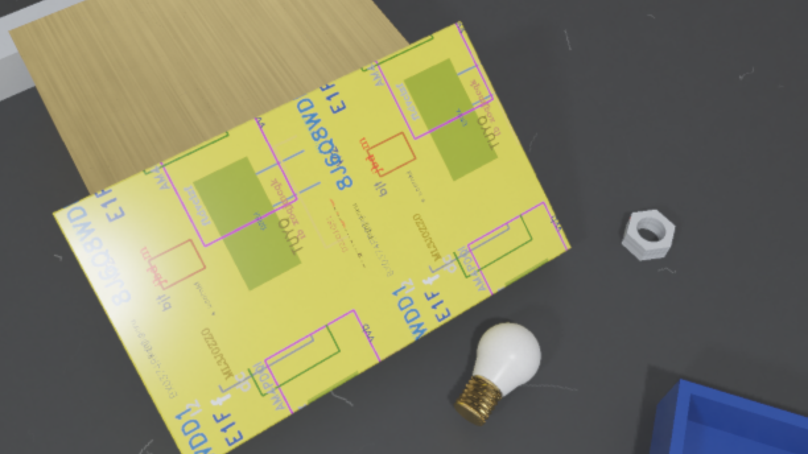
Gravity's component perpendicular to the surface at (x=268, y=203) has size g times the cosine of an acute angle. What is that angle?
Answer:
32°
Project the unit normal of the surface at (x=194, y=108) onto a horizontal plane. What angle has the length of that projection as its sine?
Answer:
0°
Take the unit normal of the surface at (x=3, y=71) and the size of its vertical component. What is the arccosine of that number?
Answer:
90°
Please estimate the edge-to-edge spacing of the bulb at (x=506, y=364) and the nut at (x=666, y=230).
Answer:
5.7 cm
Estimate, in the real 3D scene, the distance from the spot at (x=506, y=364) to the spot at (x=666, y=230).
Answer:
8.6 cm
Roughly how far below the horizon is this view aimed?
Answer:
60°
